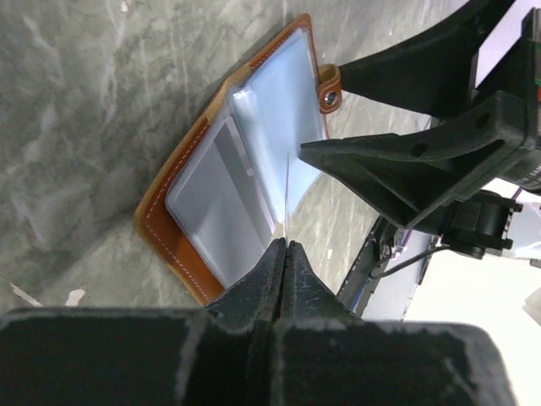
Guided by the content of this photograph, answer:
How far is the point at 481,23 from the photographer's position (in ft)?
0.61

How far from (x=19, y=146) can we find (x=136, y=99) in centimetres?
4.3

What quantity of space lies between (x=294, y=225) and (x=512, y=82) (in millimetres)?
166

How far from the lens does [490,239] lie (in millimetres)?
426

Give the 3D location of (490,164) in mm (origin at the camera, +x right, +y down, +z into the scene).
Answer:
(96, -17, 150)

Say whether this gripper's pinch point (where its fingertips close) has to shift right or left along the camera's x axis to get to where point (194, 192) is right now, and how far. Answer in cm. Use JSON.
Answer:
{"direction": "left", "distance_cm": 4.1}

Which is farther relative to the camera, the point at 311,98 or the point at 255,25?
the point at 311,98

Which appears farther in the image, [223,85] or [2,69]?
[223,85]

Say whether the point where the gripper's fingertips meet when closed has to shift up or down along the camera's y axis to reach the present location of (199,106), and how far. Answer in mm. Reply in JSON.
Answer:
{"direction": "up", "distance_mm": 62}

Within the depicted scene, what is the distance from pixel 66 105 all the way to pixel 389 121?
1.135 ft

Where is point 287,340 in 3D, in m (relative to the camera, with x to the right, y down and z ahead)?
(0.002, 0.012, 0.033)

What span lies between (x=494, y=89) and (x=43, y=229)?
0.21 m

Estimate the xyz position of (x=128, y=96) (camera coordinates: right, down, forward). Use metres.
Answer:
(-0.052, -0.039, 0.139)

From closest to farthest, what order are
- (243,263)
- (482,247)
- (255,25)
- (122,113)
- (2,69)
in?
(2,69)
(122,113)
(255,25)
(243,263)
(482,247)

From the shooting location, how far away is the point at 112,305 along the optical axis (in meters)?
0.16

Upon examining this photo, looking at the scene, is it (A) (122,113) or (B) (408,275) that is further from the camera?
(B) (408,275)

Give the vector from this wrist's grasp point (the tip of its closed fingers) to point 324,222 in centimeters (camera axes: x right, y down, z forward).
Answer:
(4.0, -0.2, 17.0)

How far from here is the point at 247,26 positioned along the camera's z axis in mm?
180

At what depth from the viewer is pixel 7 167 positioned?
0.11m

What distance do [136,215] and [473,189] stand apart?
0.507 feet

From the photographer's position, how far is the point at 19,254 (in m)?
0.12

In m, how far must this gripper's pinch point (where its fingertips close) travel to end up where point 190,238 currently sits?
0.05

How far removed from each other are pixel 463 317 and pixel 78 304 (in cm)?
112.1

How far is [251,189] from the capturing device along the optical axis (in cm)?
20.6

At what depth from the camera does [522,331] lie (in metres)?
0.94

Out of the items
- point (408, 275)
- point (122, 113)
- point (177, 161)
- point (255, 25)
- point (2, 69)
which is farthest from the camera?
point (408, 275)

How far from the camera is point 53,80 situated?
4.64 inches
